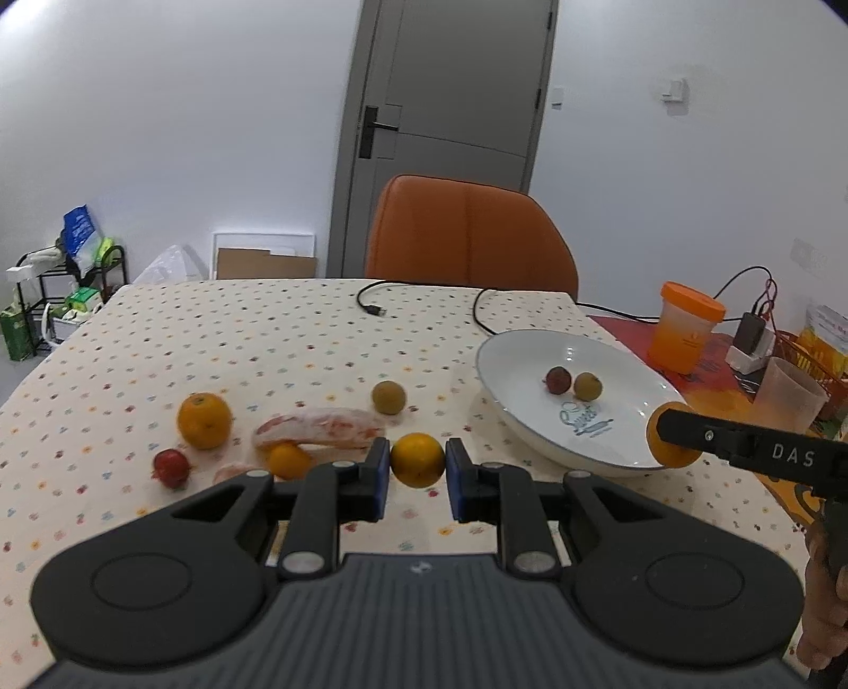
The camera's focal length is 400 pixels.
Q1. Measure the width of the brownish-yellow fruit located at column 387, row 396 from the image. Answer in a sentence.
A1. To grasp the brownish-yellow fruit located at column 387, row 396, the gripper must open about 2.6 cm.

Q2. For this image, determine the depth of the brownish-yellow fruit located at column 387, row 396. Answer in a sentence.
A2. Measured from the camera, the brownish-yellow fruit located at column 387, row 396 is 29.5 cm away.

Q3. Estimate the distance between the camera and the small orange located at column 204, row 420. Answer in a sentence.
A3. The distance from the camera to the small orange located at column 204, row 420 is 22.0 cm.

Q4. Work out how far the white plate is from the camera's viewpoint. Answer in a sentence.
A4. The camera sees the white plate at a depth of 30.4 cm.

